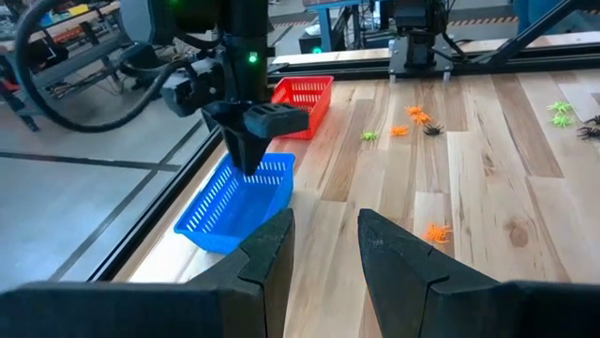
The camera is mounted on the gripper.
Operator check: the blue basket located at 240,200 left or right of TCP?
Left, no doubt.
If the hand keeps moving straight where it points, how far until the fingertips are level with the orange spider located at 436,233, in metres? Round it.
0.21 metres more.
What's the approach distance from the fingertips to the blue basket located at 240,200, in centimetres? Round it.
Still 32 centimetres.
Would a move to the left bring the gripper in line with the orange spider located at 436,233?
No.
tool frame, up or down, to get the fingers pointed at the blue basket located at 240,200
In the end effector's frame, the vertical direction toward the blue basket located at 240,200 is down.
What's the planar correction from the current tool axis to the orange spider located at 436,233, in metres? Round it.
It's 0.15 metres to the right and 0.13 metres down in the gripper's frame.
